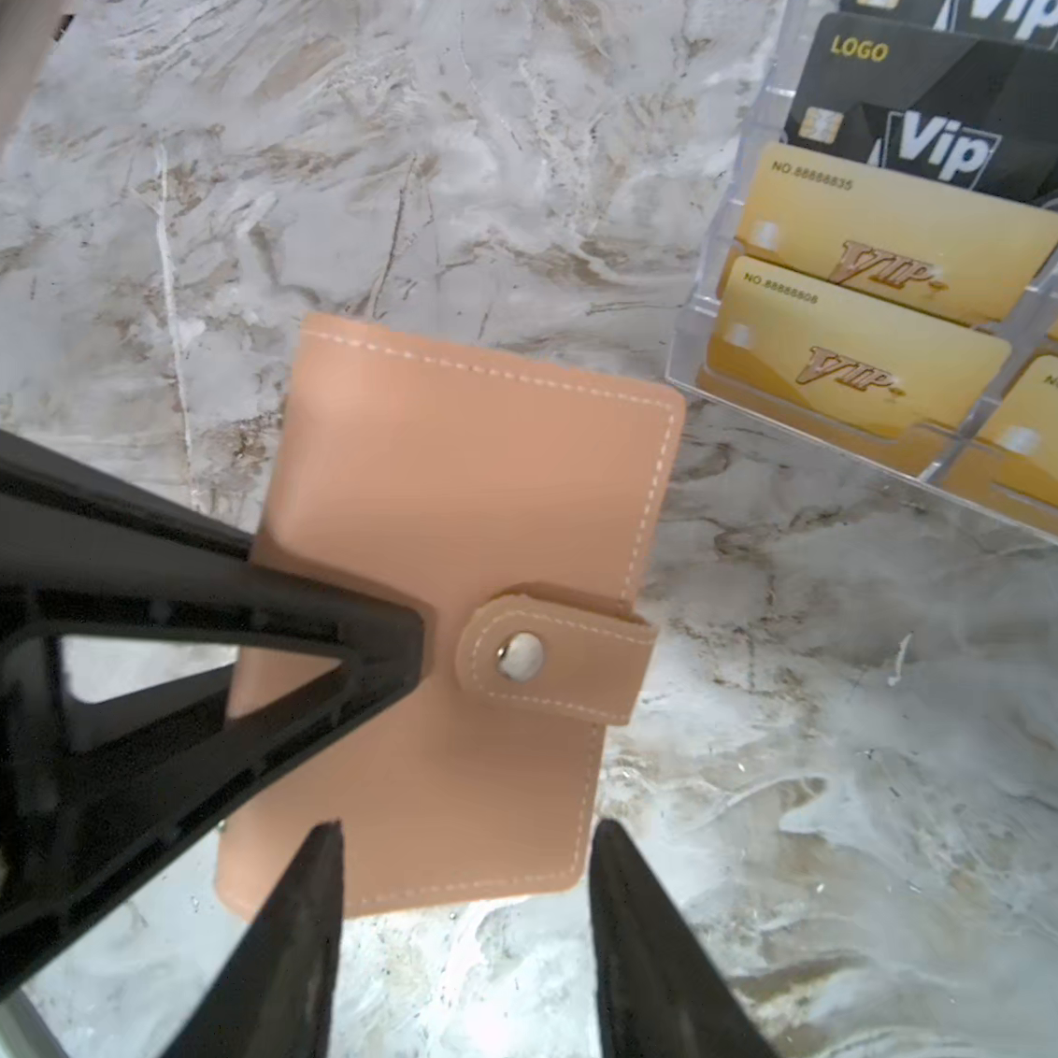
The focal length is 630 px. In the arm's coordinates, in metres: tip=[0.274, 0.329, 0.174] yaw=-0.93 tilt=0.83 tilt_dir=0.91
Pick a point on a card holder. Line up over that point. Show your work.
Card holder: at (456, 486)
Where the gripper would land: (519, 827)
Error right in the picture ≈ -0.002 m
Error up in the picture ≈ 0.055 m
Picture right, in the arm's axes = (cos(yaw), sin(yaw)) = (cos(-0.93), sin(-0.93)) = (0.598, -0.802)
Picture up, in the arm's axes = (-sin(yaw), cos(yaw)) = (0.802, 0.598)
Move = error right × picture right + error up × picture up = -0.002 × (0.598, -0.802) + 0.055 × (0.802, 0.598) = (0.043, 0.034) m
New position = tip + move = (0.274, 0.329) + (0.043, 0.034) = (0.317, 0.363) m
Distance to move = √(0.043² + 0.034²) = 0.055 m
Lined up to begin with (within 0.02 m)? 0.055 ≥ 0.02, so no
